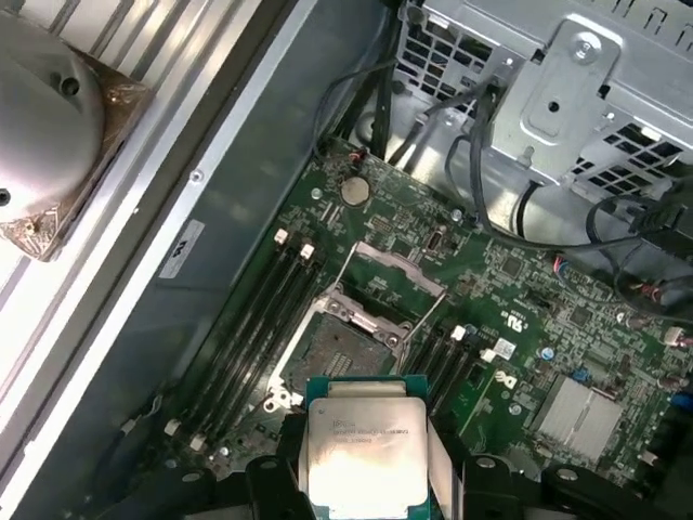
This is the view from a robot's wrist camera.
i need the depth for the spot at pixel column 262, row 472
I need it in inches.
4.1
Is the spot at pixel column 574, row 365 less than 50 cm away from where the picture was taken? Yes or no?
yes
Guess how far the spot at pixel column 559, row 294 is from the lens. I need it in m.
0.299
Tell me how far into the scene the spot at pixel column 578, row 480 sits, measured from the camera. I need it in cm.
10.3
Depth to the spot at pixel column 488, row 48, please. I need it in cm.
23.8
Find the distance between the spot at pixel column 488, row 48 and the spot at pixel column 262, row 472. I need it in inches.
9.5
